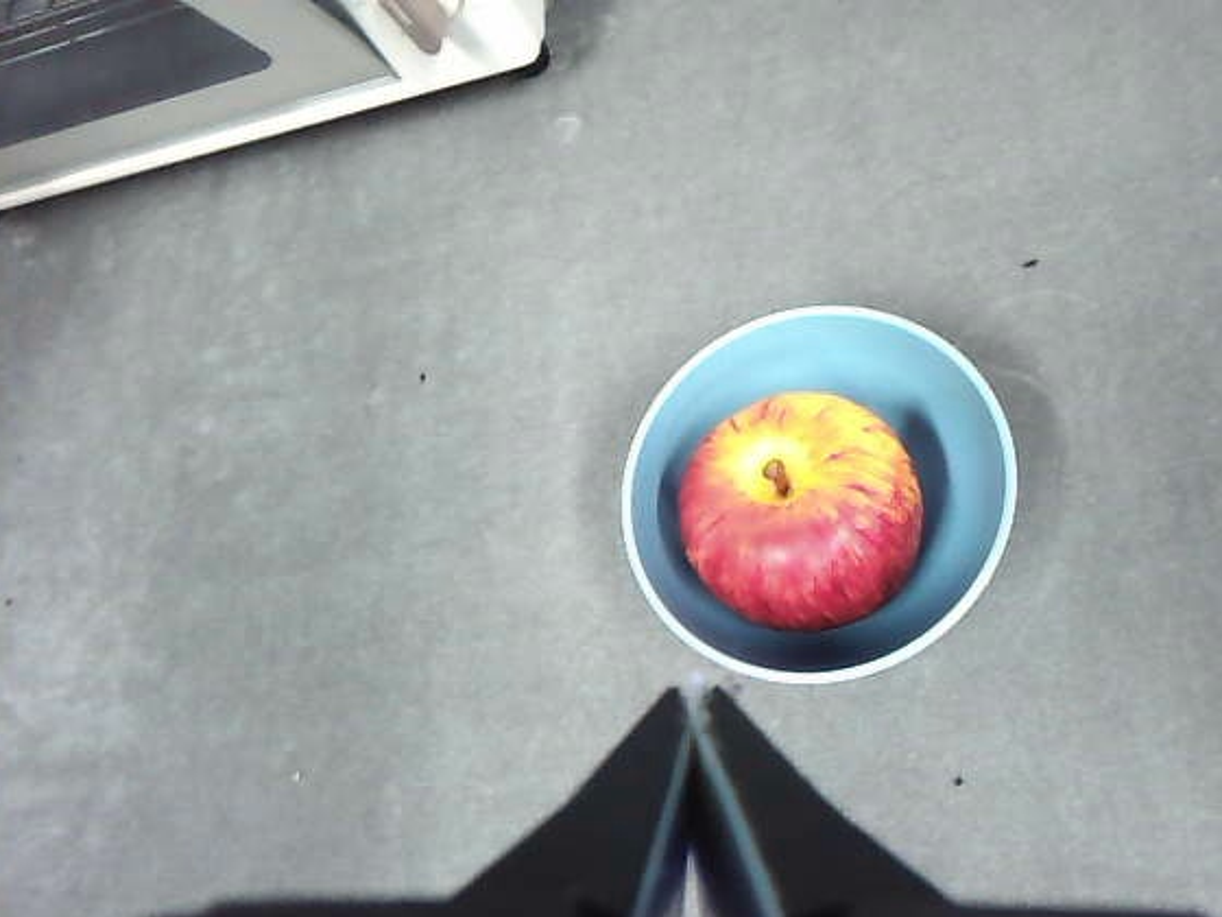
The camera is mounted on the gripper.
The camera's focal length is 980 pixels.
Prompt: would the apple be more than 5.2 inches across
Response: no

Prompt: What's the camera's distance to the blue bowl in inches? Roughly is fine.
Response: 12 inches

